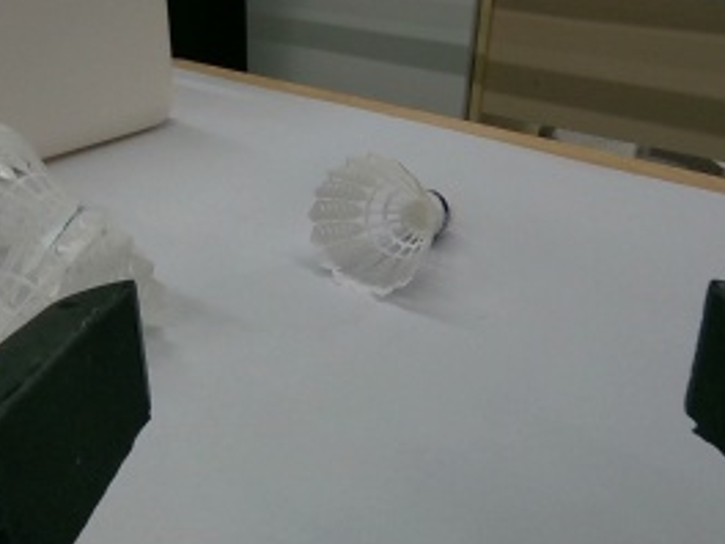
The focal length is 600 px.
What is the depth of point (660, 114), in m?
1.334
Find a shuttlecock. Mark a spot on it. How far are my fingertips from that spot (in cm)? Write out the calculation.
Where the fingertips would meet: at (411, 300), depth ≈ 11.2 cm
Shuttlecock: at (380, 218), depth ≈ 27.8 cm
Ahead = object depth − fingertip depth = 27.8 − 11.2 = 16.6 cm
Right of the fingertips ≈ -0.1 cm
Down from the fingertips ≈ -2.9 cm
Distance = √(ahead² + right² + down²) = √(16.6² + (-0.1)² + (-2.9)²) = 16.9 cm
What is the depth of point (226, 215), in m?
0.338
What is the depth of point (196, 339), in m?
0.241
